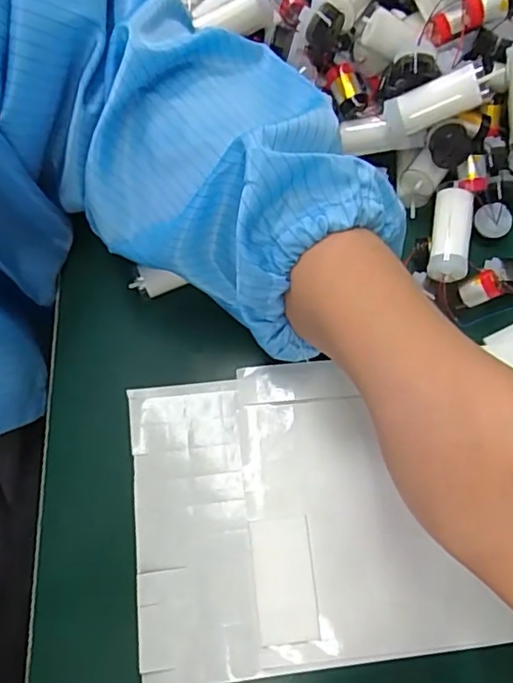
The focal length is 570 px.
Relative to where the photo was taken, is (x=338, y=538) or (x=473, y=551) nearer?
(x=473, y=551)

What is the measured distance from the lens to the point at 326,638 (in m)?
0.272

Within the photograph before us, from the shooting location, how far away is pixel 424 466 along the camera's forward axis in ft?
0.616

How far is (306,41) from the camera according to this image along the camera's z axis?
318 millimetres

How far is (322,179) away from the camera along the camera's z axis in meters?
0.225

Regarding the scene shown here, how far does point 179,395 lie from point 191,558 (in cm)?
8.6

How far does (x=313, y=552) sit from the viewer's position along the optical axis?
0.946ft

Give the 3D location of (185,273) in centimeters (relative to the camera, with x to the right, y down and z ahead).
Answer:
(-3.2, -3.1, 27.0)

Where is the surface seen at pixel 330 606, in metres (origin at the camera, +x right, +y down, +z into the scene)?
(0.037, 0.133, 0.279)

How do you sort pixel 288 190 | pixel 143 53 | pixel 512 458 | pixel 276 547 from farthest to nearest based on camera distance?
pixel 276 547
pixel 143 53
pixel 288 190
pixel 512 458

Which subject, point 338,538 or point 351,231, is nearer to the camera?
point 351,231

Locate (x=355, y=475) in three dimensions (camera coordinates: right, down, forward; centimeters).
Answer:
(5.3, 7.2, 30.0)

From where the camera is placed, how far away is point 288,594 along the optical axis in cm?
28.2

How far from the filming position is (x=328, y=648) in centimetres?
27.0

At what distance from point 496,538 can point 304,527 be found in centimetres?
12.9

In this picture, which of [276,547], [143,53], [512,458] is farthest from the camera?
[276,547]

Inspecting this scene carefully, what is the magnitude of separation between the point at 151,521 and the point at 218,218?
0.159 metres

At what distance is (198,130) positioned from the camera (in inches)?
10.19

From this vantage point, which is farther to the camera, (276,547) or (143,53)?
(276,547)

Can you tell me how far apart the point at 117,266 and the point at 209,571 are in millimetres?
176

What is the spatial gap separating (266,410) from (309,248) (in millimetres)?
118

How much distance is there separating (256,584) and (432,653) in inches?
3.65

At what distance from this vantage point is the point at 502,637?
26.6 centimetres
